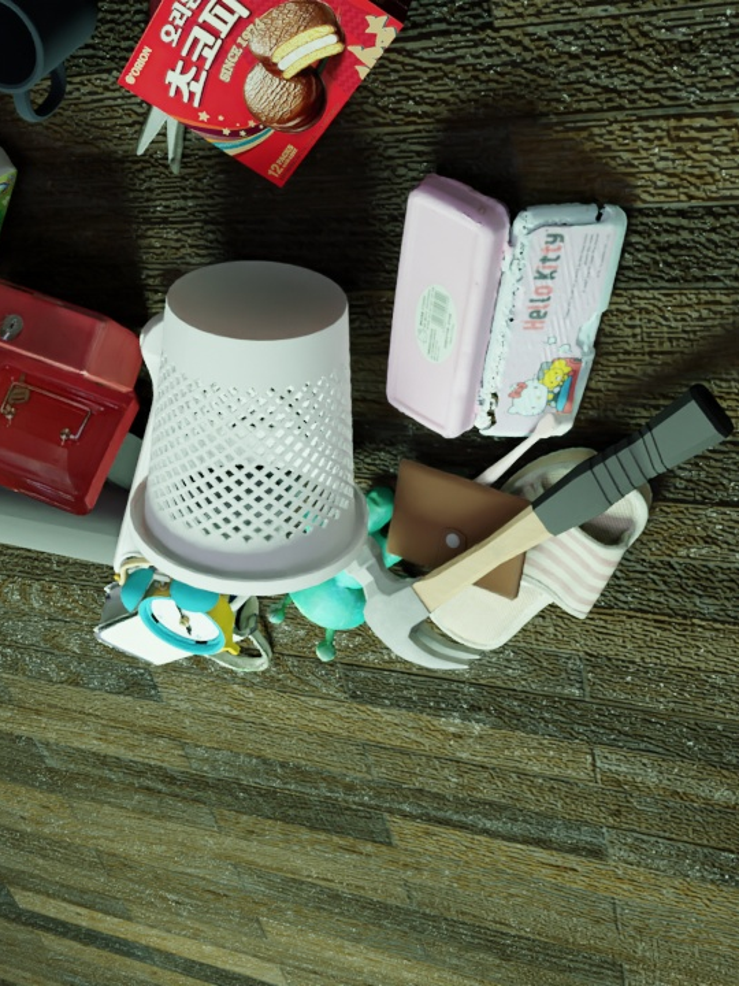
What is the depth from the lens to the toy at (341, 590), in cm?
112.6
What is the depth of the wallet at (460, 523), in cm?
101.4
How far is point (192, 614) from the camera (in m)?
1.25
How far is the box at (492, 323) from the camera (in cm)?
88.5
